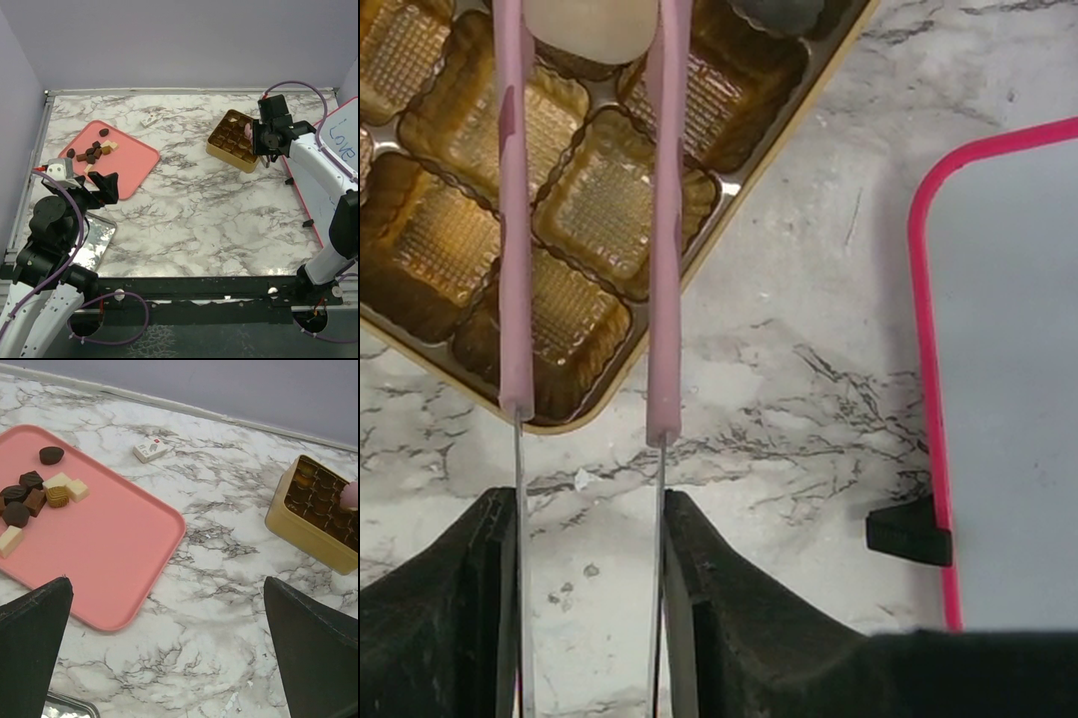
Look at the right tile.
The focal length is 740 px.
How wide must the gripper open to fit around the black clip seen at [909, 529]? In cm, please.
about 2.8 cm
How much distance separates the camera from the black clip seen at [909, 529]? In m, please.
about 0.258 m
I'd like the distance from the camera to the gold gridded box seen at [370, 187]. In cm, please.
about 23.0 cm
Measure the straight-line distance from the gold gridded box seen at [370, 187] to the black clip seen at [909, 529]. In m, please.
about 0.214 m
